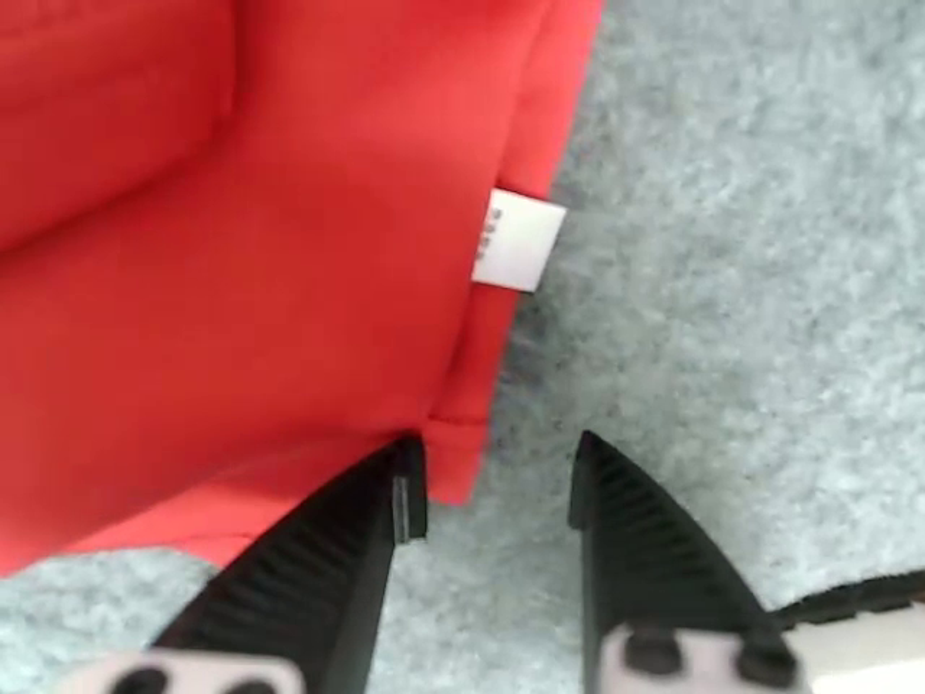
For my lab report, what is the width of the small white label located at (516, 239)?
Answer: 1.2cm
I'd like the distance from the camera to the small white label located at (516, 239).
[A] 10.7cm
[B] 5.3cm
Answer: [A]
